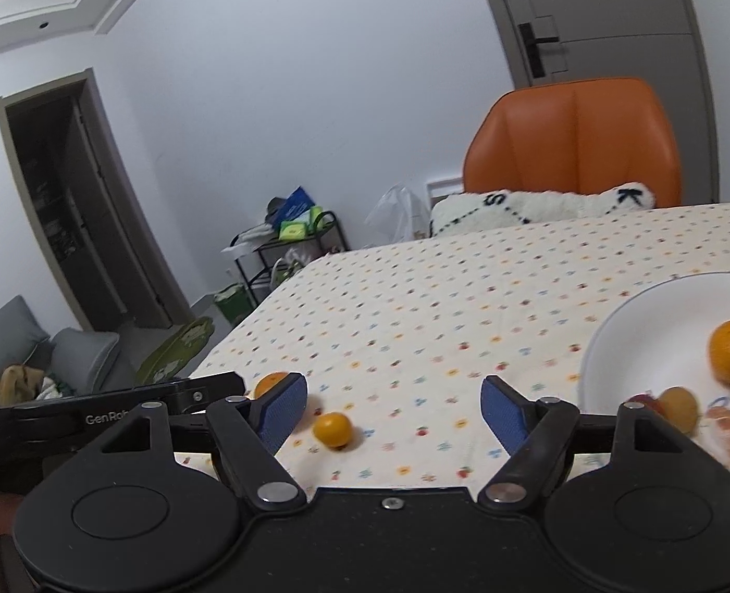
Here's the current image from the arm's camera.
lens-to-spot at (215, 33) distance ... 5.4 feet
distance from camera to the spot at (316, 43) ... 5.0 feet
depth reading for the spot at (149, 302) ... 8.8 feet
nearest pick (the spot at (644, 103), the spot at (125, 148)) ... the spot at (644, 103)
farther from lens, the spot at (660, 66) or the spot at (512, 264) ... the spot at (660, 66)
